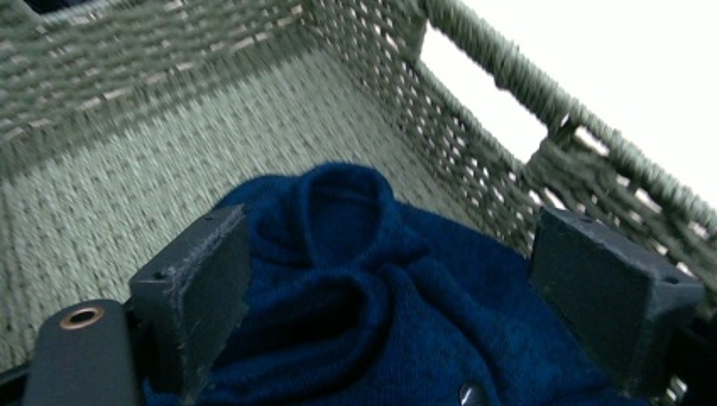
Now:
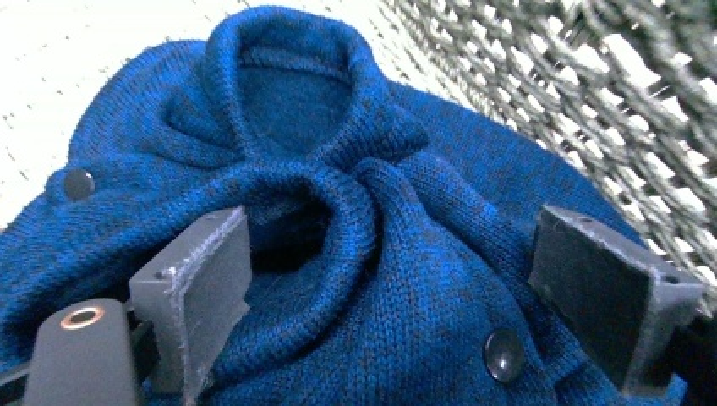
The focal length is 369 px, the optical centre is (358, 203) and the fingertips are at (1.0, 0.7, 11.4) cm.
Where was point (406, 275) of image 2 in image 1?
[404, 338]
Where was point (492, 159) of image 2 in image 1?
[481, 262]
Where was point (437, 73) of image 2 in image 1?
[444, 195]
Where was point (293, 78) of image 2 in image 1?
[341, 204]
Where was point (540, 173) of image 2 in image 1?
[516, 273]
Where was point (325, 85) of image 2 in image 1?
[362, 208]
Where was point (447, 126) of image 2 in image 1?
[447, 237]
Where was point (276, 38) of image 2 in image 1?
[332, 179]
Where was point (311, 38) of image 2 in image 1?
[354, 179]
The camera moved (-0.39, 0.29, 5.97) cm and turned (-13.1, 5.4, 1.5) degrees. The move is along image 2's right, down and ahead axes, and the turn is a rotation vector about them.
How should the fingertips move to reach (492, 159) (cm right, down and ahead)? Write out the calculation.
Same point in image 1: (481, 262)
Lens distortion: small
With the camera's turn undone = (481, 262) rotated by (13.1, -5.4, -1.5) degrees = (443, 174)
Disparity in x = 443 - 492 = -49 px
Pixels from centre = 443 - 358 = 85 px
Depth = (focal length × move right - pixels from centre × move ahead) / disparity = (369 × (-0.39) - 85 × 5.97) / (-49) = (-143.91 - 507.45) / (-49) = -651.36 / (-49) = 13.3 cm
Right of the camera = (x - centre x) × depth / focal length = (492 - 358) × 13.3 / 369 = 4.8 cm
Down from the camera = (y - centre y) × depth / focal length = (159 - 203) × 13.3 / 369 = -1.6 cm
From the fingertips = (right, down, depth) - fingertips = (4.8, -1.6, 13.3) - (1.0, 0.7, 11.4) = (3.8, -2.3, 1.9) cm
Between the fingers? no
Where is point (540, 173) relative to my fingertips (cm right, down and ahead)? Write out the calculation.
Same point in image 1: (516, 273)
Lens distortion: small
With the camera's turn undone = (516, 273) rotated by (13.1, -5.4, -1.5) degrees = (475, 183)
Disparity in x = 475 - 540 = -65 px
Pixels from centre = 475 - 358 = 117 px
Depth = (focal length × move right - pixels from centre × move ahead) / disparity = (369 × (-0.39) - 117 × 5.97) / (-65) = (-143.91 - 698.49) / (-65) = -842.4 / (-65) = 13.0 cm
Right of the camera = (x - centre x) × depth / focal length = (540 - 358) × 13.0 / 369 = 6.4 cm
Down from the camera = (y - centre y) × depth / focal length = (173 - 203) × 13.0 / 369 = -1.1 cm
From the fingertips = (right, down, depth) - fingertips = (6.4, -1.1, 13.0) - (1.0, 0.7, 11.4) = (5.4, -1.8, 1.6) cm
Between the fingers? no
